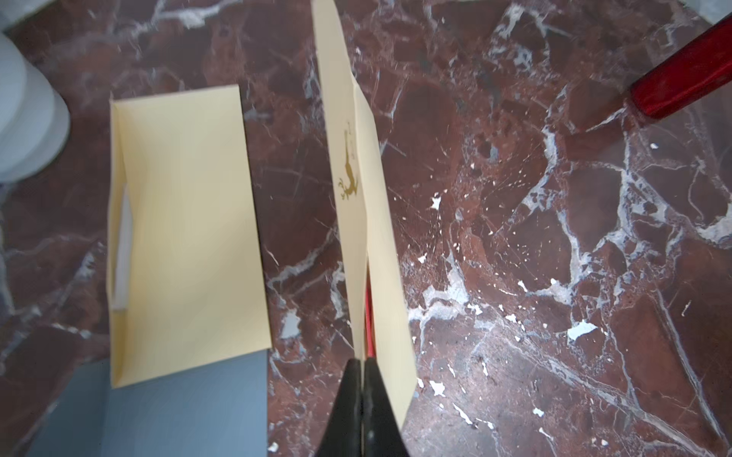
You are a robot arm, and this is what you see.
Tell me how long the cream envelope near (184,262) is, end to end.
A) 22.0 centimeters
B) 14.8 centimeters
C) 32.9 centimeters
A
